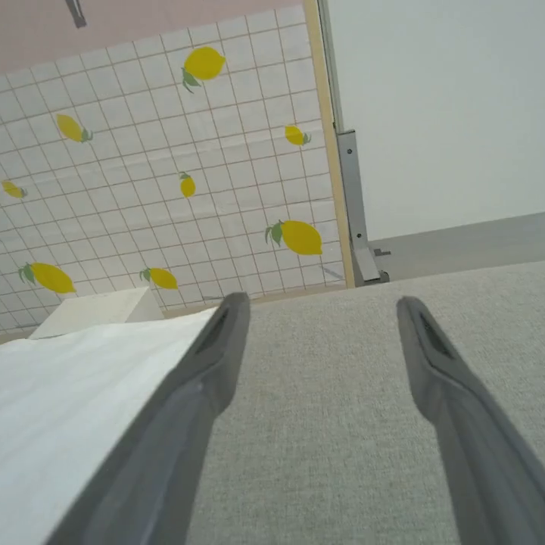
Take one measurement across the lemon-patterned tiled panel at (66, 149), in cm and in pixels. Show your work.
Actual size ≈ 48.0 cm
Endpoints: (53, 63), (88, 293)
Size in pixels = √((88 − 53)² + (293 − 63)²) = 233 px
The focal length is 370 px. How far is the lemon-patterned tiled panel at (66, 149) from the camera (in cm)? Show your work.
Depth = focal length × actual size / size in pixels = 370 × 48.0 / 233 = 76.2 cm
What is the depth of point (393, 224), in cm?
98.9
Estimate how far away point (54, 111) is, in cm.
67.1
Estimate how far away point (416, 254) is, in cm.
102.3
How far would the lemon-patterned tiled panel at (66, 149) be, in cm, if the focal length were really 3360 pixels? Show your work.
Depth = focal length × actual size / size in pixels = 3360 × 48.0 / 233 = 692.2 cm
